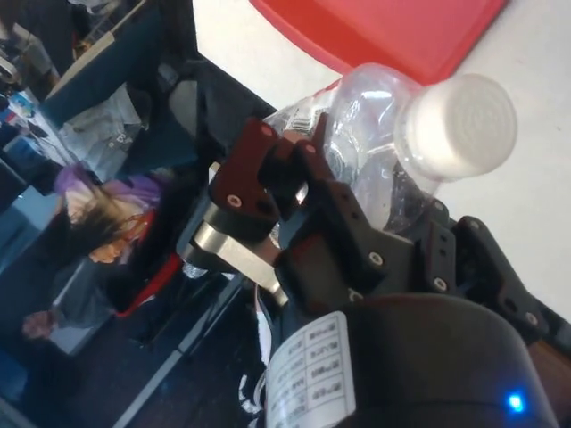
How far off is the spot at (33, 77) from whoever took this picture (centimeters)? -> The camera is 207.1 centimeters from the spot at (33, 77).
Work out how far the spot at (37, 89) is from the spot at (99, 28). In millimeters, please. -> Just about 384 millimeters.
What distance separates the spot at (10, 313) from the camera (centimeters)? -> It's about 423.5 centimeters away.
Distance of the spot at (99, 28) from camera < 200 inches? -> Yep.
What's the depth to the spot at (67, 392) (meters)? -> About 4.402 meters from the camera.
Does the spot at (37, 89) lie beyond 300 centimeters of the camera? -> Nope.
